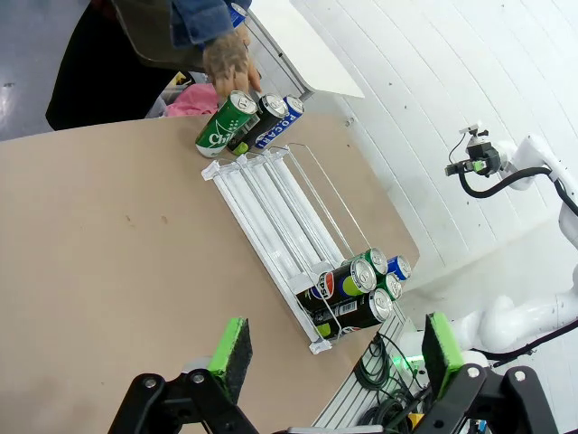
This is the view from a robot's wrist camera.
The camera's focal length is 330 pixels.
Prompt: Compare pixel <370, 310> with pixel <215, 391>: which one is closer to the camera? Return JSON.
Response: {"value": "pixel <215, 391>"}

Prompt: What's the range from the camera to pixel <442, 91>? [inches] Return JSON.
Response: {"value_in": 59.4}

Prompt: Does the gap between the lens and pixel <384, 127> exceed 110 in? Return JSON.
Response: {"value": false}

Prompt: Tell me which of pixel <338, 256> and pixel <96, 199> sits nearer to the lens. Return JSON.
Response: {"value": "pixel <96, 199>"}

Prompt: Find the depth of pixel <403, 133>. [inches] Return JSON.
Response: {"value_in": 67.3}

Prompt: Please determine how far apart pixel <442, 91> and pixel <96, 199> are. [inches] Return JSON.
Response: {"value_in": 66.0}

